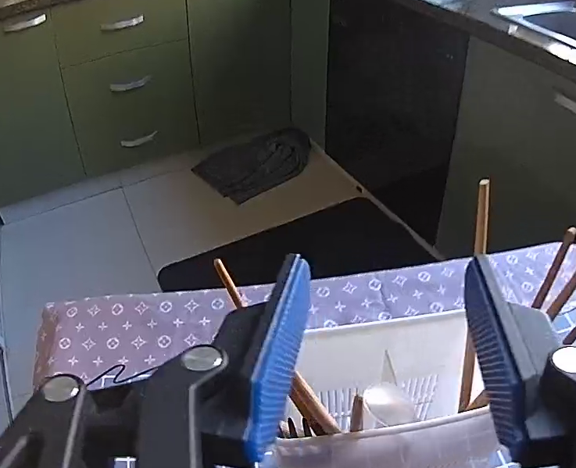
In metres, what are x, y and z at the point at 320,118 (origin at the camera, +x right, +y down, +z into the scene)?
(0.121, -0.439, 1.794)

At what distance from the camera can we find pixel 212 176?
187.2cm

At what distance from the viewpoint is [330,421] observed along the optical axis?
20.3cm

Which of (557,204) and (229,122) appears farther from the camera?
(229,122)

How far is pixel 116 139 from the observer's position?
1.703m

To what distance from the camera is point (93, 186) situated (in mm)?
1788

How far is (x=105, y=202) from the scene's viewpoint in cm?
177.4

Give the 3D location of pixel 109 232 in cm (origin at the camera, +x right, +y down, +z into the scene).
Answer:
(-64.6, 1.4, 166.1)

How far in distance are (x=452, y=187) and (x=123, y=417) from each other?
4.108ft

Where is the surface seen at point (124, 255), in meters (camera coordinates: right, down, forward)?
(-0.557, 0.088, 1.574)

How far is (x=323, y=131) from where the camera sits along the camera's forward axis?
1825mm

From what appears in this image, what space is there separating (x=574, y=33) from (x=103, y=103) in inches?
59.86

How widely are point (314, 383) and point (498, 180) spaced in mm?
952

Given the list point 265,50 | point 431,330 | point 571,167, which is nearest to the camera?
point 431,330

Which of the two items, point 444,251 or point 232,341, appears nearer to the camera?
point 232,341

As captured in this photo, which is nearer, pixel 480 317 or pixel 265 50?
pixel 480 317

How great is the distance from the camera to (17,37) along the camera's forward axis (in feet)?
4.240

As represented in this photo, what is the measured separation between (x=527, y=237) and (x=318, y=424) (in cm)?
99.6

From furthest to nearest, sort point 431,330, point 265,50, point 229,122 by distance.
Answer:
point 229,122 > point 265,50 > point 431,330

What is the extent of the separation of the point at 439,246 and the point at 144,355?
1134mm

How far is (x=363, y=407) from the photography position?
0.214m

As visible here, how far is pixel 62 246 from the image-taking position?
1.599 meters

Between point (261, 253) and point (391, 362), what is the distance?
1.305 metres
